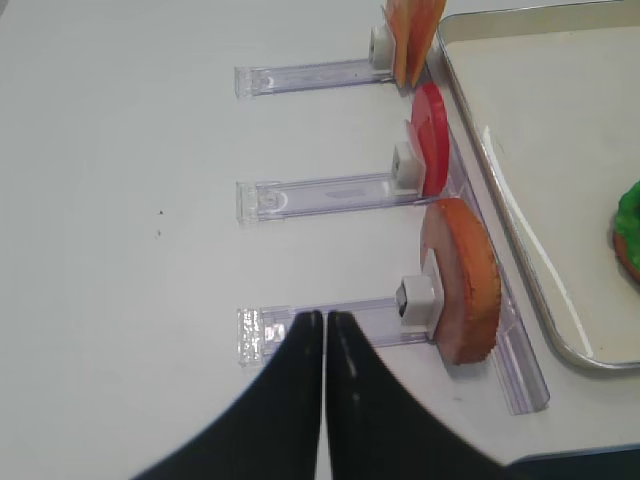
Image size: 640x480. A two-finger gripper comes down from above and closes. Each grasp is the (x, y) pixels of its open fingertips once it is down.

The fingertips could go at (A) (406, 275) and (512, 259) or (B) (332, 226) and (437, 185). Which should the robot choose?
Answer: A

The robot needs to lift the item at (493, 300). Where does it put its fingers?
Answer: [[395, 248], [500, 229]]

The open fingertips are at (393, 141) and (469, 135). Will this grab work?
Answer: Yes

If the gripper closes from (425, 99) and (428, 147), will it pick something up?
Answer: No

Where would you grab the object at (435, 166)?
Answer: [[393, 136], [467, 133]]

